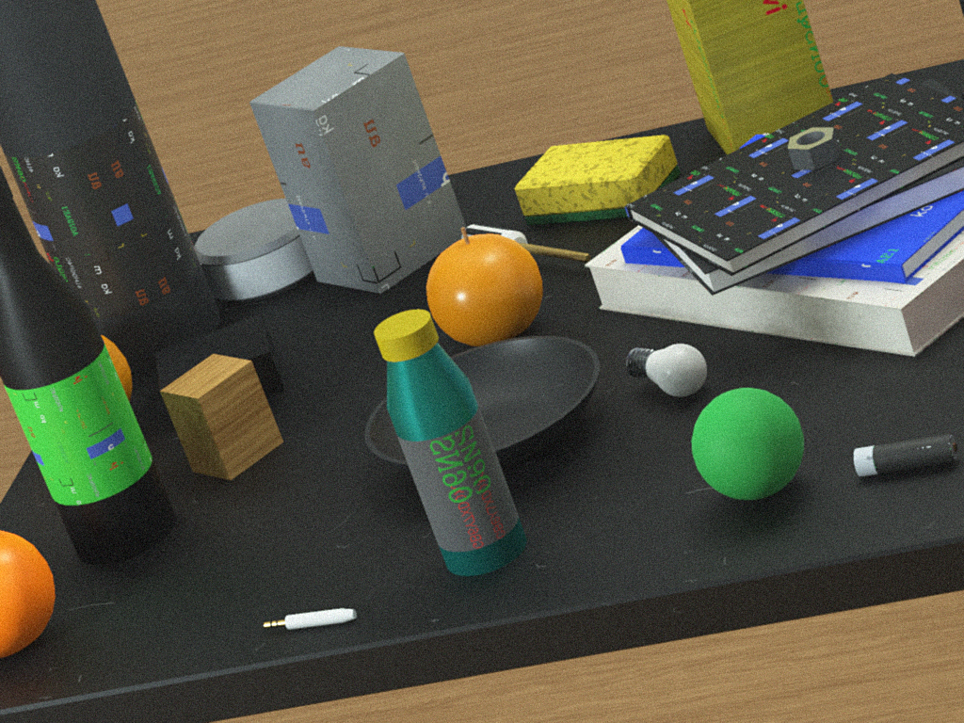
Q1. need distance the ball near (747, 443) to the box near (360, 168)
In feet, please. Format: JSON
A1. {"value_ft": 1.6}

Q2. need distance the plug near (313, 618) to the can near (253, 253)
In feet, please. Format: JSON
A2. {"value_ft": 1.5}

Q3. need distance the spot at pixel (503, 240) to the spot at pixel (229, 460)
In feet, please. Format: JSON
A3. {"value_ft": 0.7}

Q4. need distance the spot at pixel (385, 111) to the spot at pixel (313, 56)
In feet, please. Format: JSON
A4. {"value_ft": 8.7}

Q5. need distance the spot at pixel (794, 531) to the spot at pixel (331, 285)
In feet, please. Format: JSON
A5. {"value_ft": 1.8}

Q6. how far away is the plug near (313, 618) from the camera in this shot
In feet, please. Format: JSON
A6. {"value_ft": 5.6}

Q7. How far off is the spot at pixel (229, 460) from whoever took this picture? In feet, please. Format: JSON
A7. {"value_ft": 6.2}

